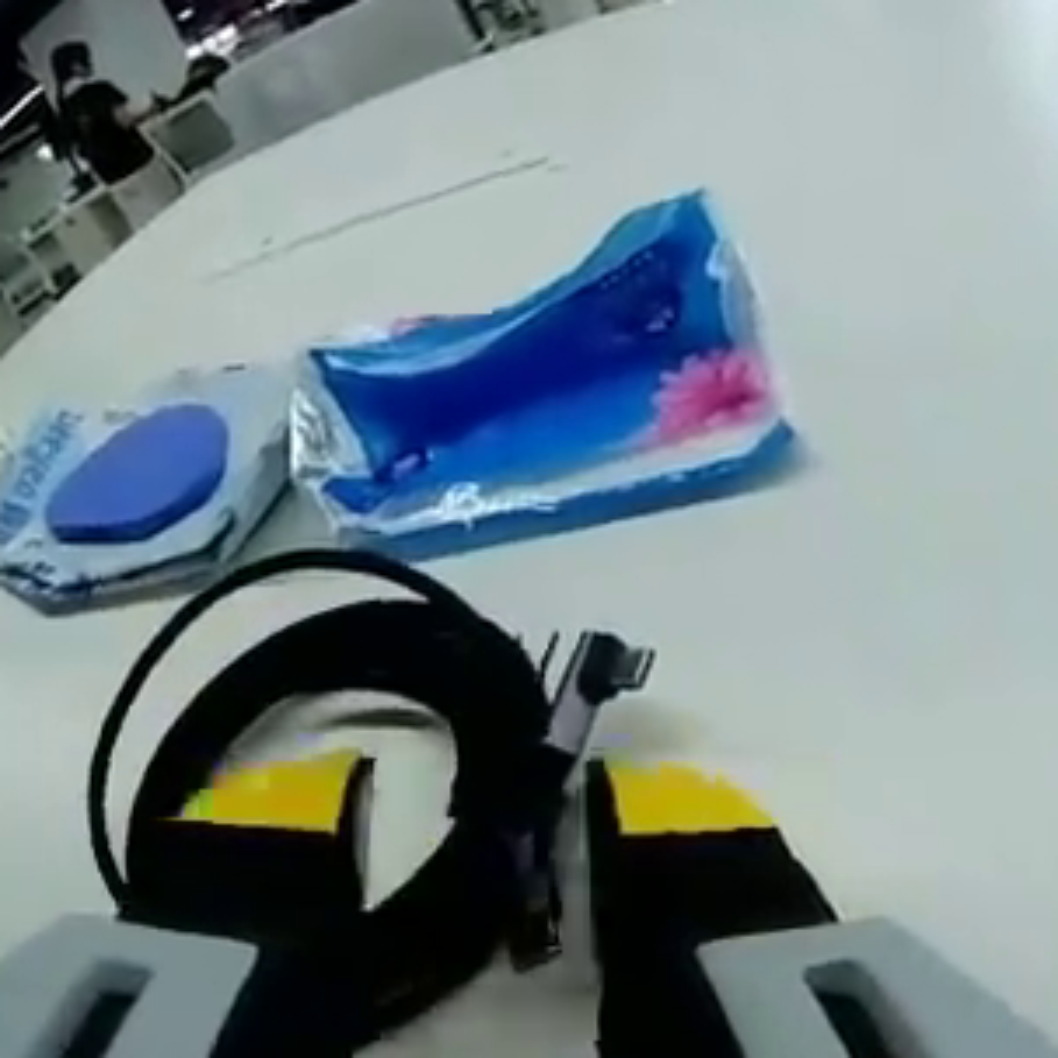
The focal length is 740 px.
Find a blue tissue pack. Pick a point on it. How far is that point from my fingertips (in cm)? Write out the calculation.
Where the fingertips would meet: at (531, 738), depth ≈ 12.8 cm
Blue tissue pack: at (542, 385), depth ≈ 20.8 cm
Ahead = object depth - fingertip depth = 20.8 - 12.8 = 8.0 cm
Right of the fingertips ≈ 0.9 cm
Down from the fingertips ≈ -7.0 cm
Straight-line distance = √(ahead² + right² + down²) = √(8.0² + 0.9² + (-7.0)²) = 10.7 cm
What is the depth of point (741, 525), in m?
0.16
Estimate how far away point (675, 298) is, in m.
0.20
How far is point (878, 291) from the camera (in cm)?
19.7
